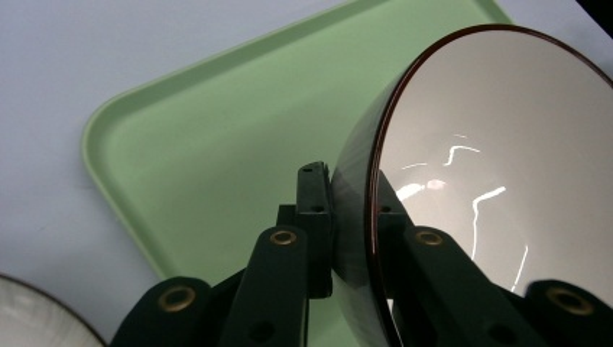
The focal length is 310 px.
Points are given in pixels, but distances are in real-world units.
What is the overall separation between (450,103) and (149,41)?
0.187 m

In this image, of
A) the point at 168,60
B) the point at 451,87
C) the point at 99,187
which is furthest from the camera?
the point at 168,60

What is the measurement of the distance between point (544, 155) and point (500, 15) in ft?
0.758

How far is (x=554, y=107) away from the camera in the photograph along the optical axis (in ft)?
0.461

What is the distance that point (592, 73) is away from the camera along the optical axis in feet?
0.402

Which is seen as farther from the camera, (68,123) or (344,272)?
(68,123)

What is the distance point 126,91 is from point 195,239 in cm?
9.2

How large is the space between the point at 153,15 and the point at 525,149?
0.789ft

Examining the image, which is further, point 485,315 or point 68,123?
point 68,123

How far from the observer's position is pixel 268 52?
0.739 feet

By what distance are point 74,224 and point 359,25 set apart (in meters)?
0.247

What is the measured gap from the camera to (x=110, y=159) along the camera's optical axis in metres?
0.170

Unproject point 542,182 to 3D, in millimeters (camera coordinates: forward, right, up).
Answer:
(161, 122, -5)

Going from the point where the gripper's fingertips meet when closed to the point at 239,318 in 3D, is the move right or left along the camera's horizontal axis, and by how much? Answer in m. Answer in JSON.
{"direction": "left", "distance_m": 0.021}

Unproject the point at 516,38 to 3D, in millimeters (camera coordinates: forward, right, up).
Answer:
(113, 76, 49)

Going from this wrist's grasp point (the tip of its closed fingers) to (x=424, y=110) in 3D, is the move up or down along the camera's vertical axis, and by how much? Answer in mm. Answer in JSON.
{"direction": "up", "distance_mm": 36}

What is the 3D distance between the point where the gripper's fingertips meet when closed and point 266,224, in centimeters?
8.3

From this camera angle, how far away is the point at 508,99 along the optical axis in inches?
5.65

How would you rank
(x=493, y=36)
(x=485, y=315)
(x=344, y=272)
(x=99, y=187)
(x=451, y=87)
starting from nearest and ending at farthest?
1. (x=485, y=315)
2. (x=344, y=272)
3. (x=493, y=36)
4. (x=451, y=87)
5. (x=99, y=187)

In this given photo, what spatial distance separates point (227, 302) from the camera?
0.065 meters

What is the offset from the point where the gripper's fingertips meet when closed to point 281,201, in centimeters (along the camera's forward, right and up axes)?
(8.0, -2.5, -1.0)

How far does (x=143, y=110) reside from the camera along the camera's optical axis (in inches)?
7.28

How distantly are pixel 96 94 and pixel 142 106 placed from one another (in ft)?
0.088

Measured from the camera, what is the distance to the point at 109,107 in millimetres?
170

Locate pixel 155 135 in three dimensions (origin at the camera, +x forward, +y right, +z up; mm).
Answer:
(183, -88, 23)

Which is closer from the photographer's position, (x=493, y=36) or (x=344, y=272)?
(x=344, y=272)

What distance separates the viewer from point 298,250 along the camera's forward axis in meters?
0.068
